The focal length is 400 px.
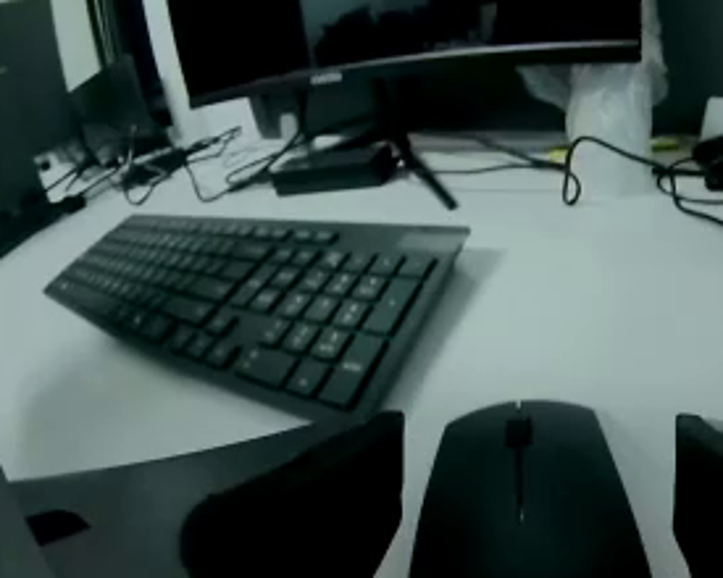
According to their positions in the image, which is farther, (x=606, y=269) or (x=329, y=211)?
(x=329, y=211)

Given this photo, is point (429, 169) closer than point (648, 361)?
No

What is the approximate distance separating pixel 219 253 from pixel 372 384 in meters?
0.182

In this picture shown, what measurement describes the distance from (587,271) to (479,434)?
13.5 cm

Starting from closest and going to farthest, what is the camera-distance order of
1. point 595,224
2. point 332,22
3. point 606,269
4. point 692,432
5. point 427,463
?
1. point 692,432
2. point 427,463
3. point 606,269
4. point 595,224
5. point 332,22

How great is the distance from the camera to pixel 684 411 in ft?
0.389

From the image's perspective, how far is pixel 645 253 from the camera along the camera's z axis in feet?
0.643

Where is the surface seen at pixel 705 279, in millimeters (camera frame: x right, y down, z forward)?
(183, 1, 161)

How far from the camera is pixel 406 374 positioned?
0.629 feet

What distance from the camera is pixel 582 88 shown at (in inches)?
10.13

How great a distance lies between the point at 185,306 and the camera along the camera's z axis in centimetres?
26.7

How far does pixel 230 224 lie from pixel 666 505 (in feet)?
1.106

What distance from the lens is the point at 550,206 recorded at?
272mm

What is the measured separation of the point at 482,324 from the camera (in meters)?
0.201

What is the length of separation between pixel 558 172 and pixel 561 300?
181 millimetres

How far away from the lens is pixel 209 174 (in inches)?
25.13

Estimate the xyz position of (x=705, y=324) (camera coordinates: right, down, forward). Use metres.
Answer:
(0.159, 0.024, 0.142)

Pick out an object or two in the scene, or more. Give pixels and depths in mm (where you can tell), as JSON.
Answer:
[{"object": "black mouse", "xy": [527, 571]}, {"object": "keyboard", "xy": [258, 295], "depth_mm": 247}]
